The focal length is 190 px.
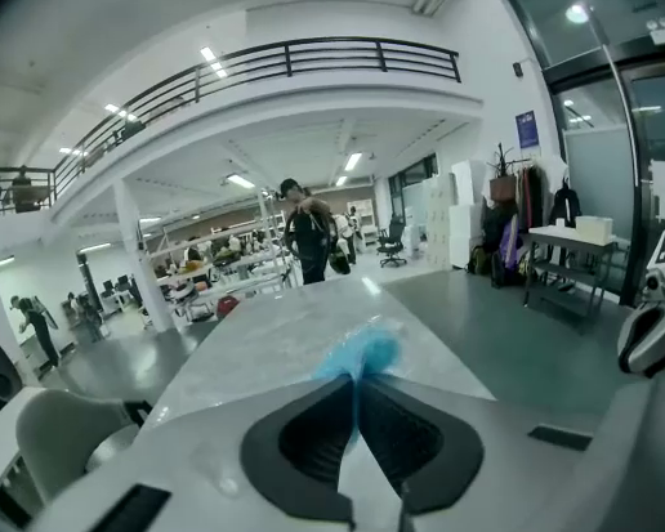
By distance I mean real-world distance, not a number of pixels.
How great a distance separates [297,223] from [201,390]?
157.4cm

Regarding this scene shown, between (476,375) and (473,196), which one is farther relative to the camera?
(473,196)

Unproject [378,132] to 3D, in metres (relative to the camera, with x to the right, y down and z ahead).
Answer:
(0.824, -2.589, 3.299)

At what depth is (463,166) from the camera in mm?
2443

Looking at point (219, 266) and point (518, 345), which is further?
point (219, 266)

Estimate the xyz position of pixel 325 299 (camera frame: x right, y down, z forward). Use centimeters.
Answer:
(-2.8, 13.0, 74.8)

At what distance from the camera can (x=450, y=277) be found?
2.544 meters

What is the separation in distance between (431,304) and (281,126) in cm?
295.8

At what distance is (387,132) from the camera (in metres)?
3.311

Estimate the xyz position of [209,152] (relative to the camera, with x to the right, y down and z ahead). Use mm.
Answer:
(-2027, -1864, 2729)

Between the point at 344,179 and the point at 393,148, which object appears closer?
the point at 393,148

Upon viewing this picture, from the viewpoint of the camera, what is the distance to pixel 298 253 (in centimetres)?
184.1

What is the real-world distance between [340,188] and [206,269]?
4.116 metres

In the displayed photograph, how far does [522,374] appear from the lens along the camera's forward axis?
0.782m

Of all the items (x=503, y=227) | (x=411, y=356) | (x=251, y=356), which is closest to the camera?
(x=411, y=356)

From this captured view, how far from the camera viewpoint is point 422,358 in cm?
34.5

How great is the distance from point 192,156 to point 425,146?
440.1 cm

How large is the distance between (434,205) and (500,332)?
2726 millimetres

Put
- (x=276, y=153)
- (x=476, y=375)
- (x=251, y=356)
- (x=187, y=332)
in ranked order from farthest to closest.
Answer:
(x=276, y=153), (x=187, y=332), (x=476, y=375), (x=251, y=356)

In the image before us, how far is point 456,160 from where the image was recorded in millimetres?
2888

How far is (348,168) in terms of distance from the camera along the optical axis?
14.408ft

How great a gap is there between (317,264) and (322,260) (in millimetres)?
60

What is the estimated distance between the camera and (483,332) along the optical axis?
1266mm
